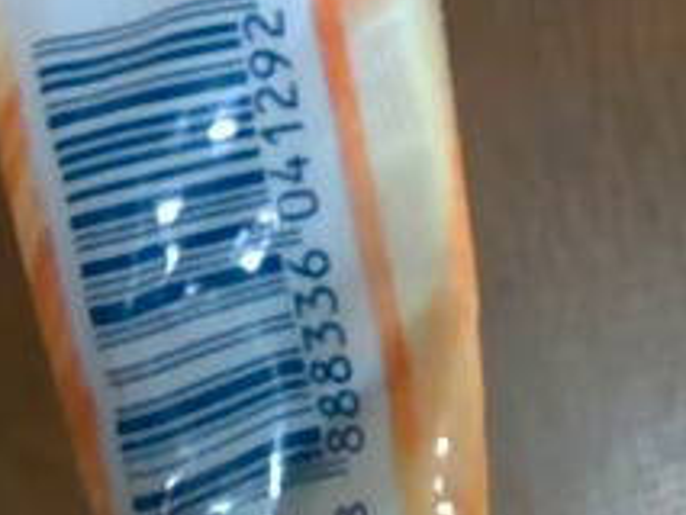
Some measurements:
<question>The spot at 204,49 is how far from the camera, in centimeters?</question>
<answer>Roughly 5.9 cm.</answer>
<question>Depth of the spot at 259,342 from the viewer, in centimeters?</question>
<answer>It's roughly 6.1 cm from the lens.</answer>
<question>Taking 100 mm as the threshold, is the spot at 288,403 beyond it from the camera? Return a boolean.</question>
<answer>False</answer>
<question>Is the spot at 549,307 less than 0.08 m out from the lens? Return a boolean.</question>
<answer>False</answer>
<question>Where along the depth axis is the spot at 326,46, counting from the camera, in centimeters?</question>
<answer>About 6.0 cm.</answer>
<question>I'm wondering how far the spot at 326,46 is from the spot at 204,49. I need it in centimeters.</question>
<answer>That's roughly 0.7 cm.</answer>
